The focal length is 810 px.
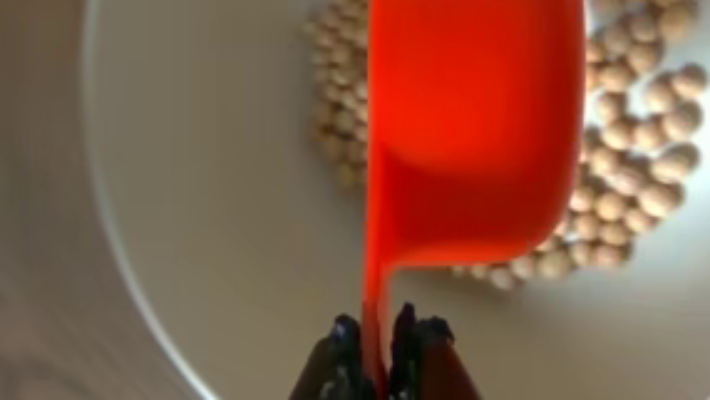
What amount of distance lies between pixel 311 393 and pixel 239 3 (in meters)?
0.15

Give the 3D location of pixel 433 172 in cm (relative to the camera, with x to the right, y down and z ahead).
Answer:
(0.9, -0.3, 9.3)

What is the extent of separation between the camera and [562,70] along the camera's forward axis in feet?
0.31

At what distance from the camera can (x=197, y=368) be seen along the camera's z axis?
19.0 cm

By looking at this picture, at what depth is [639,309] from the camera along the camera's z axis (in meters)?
0.18

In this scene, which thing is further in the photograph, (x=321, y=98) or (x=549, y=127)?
(x=321, y=98)

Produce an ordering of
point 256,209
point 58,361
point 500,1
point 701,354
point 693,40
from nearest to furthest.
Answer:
point 500,1 < point 701,354 < point 693,40 < point 256,209 < point 58,361

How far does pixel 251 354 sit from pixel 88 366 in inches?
8.34

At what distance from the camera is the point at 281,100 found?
0.757 ft

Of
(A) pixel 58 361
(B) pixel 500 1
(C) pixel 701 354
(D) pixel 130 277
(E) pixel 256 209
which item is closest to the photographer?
(B) pixel 500 1

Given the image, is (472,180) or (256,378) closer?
(472,180)

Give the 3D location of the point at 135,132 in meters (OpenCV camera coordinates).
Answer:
(-0.056, -0.017, 0.205)

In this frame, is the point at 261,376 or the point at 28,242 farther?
the point at 28,242

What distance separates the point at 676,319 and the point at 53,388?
31.9cm

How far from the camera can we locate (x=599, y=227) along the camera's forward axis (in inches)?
7.54

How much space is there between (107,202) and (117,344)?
18.5 cm

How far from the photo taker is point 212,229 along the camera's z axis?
21.2 cm

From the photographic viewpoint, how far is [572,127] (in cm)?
9.8

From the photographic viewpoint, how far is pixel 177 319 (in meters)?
0.20

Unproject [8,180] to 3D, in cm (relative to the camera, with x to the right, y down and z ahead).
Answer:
(-17.2, -1.0, 40.3)

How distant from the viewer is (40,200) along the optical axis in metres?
0.39

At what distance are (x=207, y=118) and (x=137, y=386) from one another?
0.18 meters

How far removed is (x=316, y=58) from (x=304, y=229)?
0.05m
